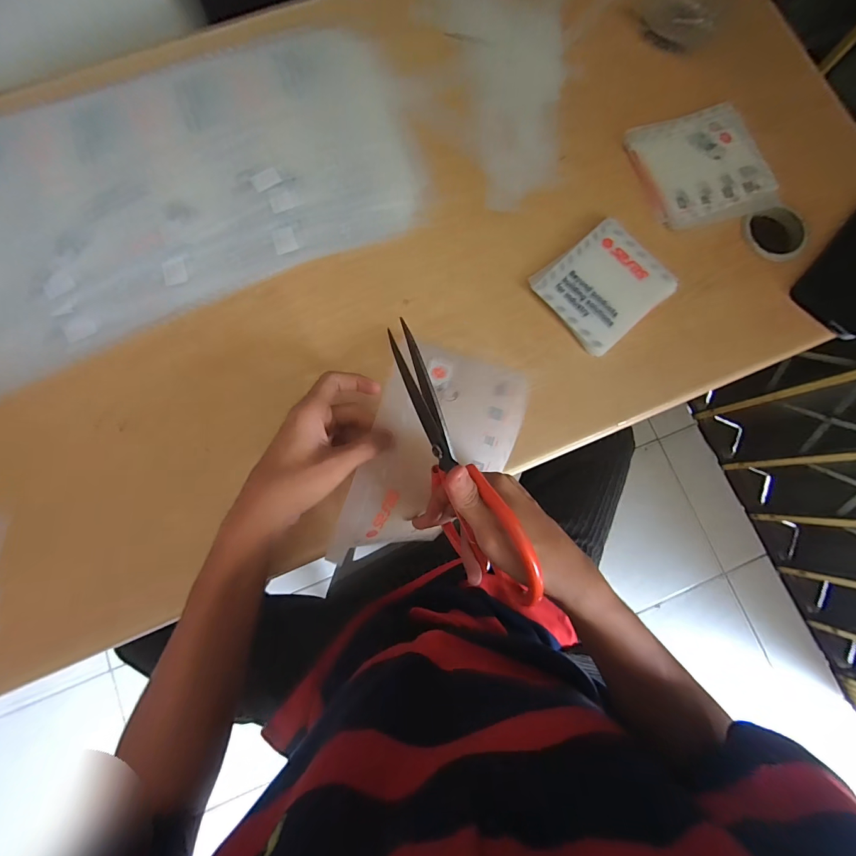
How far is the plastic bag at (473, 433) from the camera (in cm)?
34.9
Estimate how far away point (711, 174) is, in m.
0.398
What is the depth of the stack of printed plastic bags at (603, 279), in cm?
38.1
